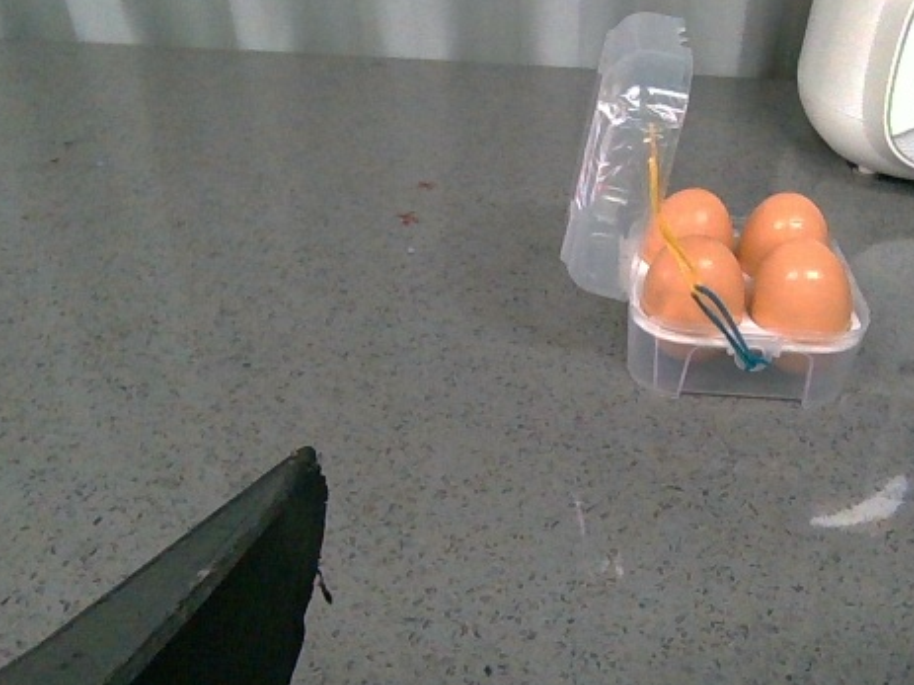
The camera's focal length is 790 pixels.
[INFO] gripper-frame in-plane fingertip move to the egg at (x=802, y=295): right by 8 cm; down by 8 cm
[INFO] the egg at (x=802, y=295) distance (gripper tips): 23 cm
